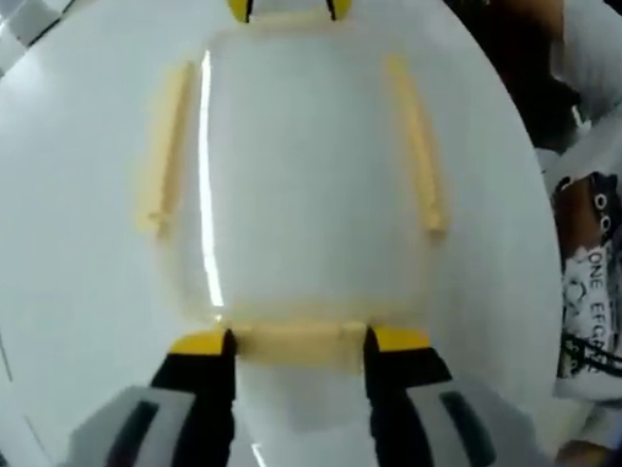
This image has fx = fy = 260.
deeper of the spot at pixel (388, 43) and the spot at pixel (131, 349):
the spot at pixel (388, 43)
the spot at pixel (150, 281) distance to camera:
123 millimetres
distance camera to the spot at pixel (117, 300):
120 millimetres
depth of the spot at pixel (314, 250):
128 millimetres
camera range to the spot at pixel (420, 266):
129 millimetres
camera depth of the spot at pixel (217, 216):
129 millimetres
